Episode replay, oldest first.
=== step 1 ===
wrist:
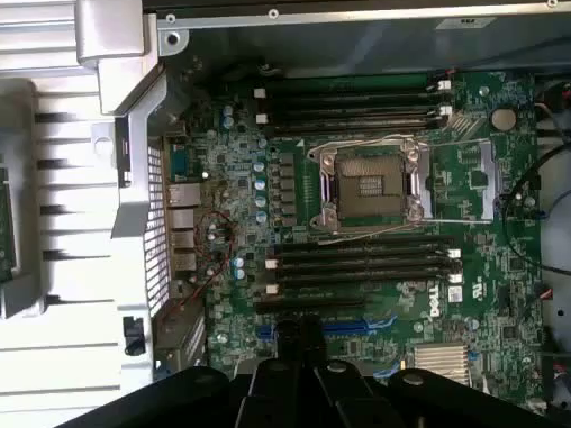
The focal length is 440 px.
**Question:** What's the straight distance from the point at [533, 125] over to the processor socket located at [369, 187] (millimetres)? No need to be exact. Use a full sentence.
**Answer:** The 3D distance between the point at [533, 125] and the processor socket located at [369, 187] comes to 147 mm.

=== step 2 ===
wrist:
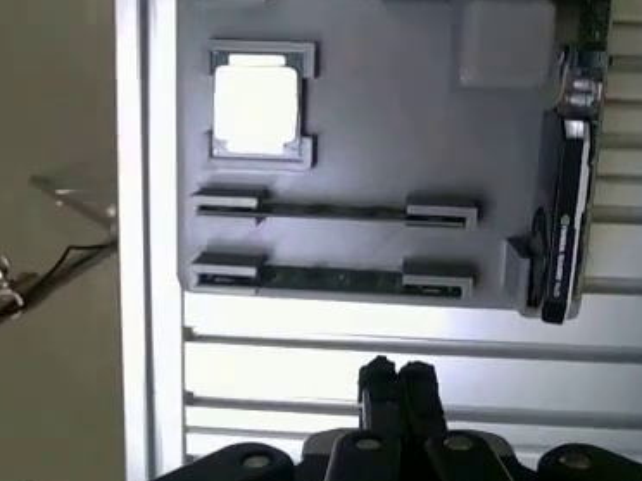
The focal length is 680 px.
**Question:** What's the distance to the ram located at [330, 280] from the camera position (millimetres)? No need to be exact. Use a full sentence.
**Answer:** The distance from the camera to the ram located at [330, 280] is 361 mm.

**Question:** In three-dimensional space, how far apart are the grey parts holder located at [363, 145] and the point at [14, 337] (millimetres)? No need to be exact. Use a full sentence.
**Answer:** Between the grey parts holder located at [363, 145] and the point at [14, 337], the distance is 1197 mm.

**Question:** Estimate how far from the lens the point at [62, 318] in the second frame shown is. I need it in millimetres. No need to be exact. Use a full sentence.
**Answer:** The point at [62, 318] in the second frame shown lies at roughly 1329 mm from the camera.

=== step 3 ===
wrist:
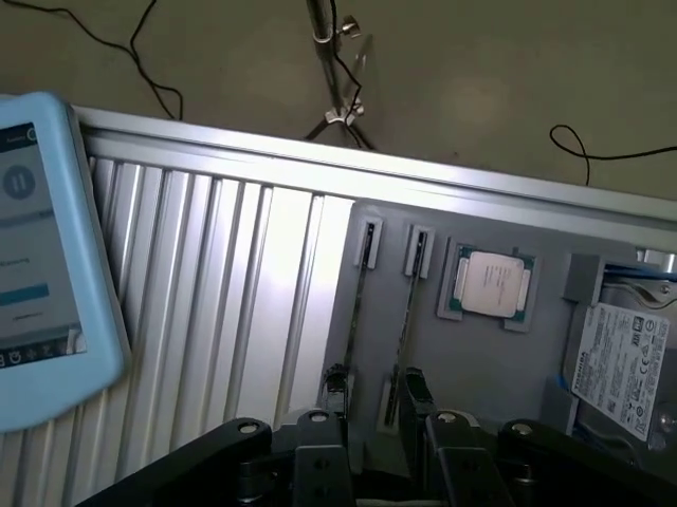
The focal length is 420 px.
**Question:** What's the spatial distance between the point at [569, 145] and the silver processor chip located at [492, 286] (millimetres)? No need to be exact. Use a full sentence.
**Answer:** The distance from the point at [569, 145] to the silver processor chip located at [492, 286] is 1033 mm.

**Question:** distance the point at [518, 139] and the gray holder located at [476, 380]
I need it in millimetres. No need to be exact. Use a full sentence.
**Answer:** The distance from the point at [518, 139] to the gray holder located at [476, 380] is 1004 mm.

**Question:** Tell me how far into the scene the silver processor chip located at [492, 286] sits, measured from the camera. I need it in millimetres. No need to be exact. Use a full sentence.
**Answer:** The distance from the camera to the silver processor chip located at [492, 286] is 285 mm.

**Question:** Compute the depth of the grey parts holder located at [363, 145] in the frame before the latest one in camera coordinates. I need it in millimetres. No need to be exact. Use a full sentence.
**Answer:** The camera's distance to the grey parts holder located at [363, 145] in the frame before the latest one comes out to 350 mm.

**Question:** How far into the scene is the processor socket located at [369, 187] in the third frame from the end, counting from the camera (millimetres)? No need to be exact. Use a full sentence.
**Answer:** From where the picture was taken, the processor socket located at [369, 187] in the third frame from the end is about 368 mm away.

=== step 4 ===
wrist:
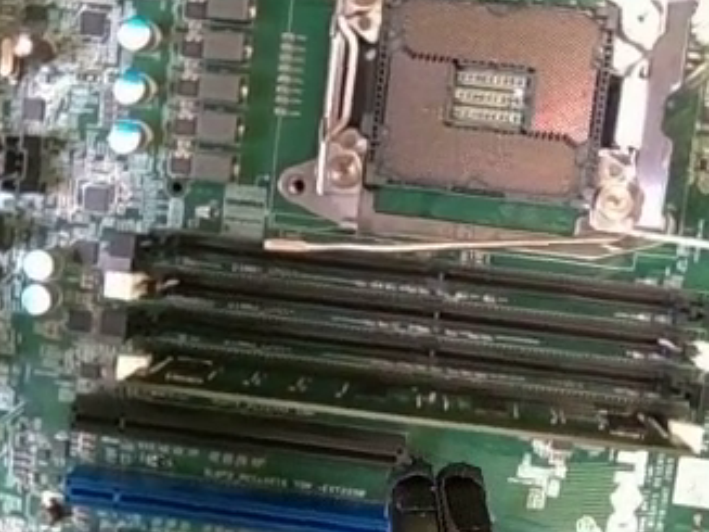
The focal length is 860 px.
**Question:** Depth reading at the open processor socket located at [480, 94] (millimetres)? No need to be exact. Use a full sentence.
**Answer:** Measured from the camera, the open processor socket located at [480, 94] is 218 mm away.

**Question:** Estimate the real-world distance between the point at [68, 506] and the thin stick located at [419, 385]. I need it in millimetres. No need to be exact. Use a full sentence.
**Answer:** The straight-line distance between the point at [68, 506] and the thin stick located at [419, 385] is 105 mm.

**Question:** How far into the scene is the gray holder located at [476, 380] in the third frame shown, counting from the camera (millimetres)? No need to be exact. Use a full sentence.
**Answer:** In camera coordinates, the gray holder located at [476, 380] in the third frame shown has a depth of 299 mm.

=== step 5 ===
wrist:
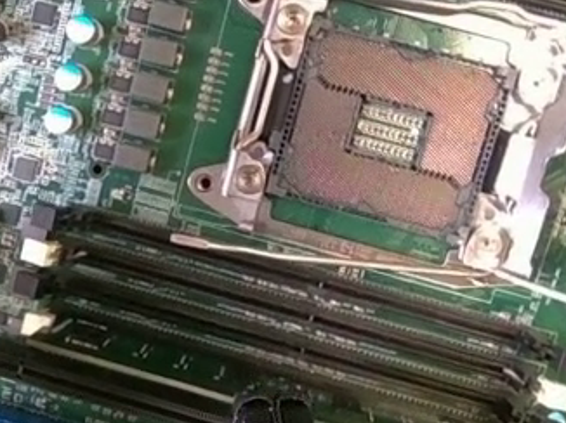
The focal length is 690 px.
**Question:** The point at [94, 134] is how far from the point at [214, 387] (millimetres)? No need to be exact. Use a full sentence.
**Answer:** The estimated distance from the point at [94, 134] to the point at [214, 387] is 81 mm.

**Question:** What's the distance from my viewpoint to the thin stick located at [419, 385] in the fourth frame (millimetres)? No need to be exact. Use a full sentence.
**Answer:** From where the picture was taken, the thin stick located at [419, 385] in the fourth frame is about 224 mm away.

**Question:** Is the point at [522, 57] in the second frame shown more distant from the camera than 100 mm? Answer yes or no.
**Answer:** Yes.

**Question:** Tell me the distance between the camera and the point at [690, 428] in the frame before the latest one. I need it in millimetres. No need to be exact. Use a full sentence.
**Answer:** The point at [690, 428] in the frame before the latest one sits 204 mm from the camera.

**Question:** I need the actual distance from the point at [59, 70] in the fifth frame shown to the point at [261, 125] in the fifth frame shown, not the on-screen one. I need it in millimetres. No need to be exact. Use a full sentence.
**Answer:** The estimated distance from the point at [261, 125] in the fifth frame shown to the point at [59, 70] in the fifth frame shown is 59 mm.

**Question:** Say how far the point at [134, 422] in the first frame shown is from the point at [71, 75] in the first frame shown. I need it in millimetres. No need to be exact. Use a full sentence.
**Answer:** The distance separating the point at [134, 422] in the first frame shown and the point at [71, 75] in the first frame shown is roughly 361 mm.

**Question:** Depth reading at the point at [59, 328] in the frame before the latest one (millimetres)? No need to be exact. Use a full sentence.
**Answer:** Looking through the camera, the point at [59, 328] in the frame before the latest one is about 235 mm away.

